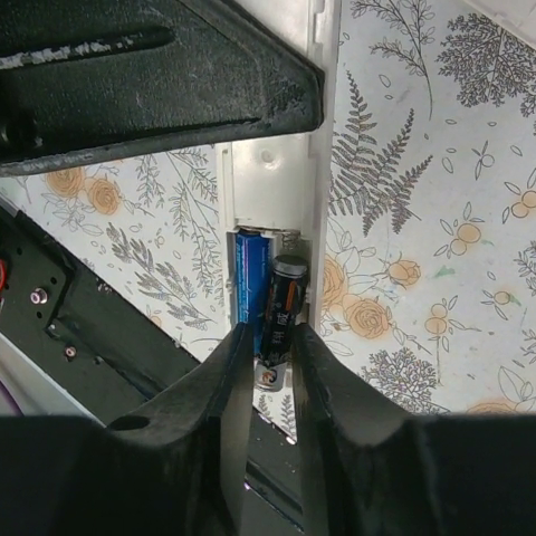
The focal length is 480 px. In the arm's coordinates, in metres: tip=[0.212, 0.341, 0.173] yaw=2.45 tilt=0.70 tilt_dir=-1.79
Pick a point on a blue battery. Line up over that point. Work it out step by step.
Blue battery: pixel (251, 246)
Spot straight below the gripper: (272, 332)
Gap right in the image ≈ -0.003 m
Gap up in the image ≈ 0.027 m
Image right, in the arm's axes = (cos(yaw), sin(yaw)) = (cos(2.45), sin(2.45)) = (-0.770, 0.638)
Image up, in the arm's axes = (-sin(yaw), cos(yaw)) = (-0.638, -0.770)
Move = gap right × image right + gap up × image up = -0.003 × (-0.770, 0.638) + 0.027 × (-0.638, -0.770) = (-0.015, -0.023) m
Goal = tip + move = (0.212, 0.341) + (-0.015, -0.023) = (0.197, 0.318) m
Distance to move = √((-0.015)² + (-0.023)²) = 0.027 m
Lined up already (within 0.02 m)? 0.027 ≥ 0.02, so no
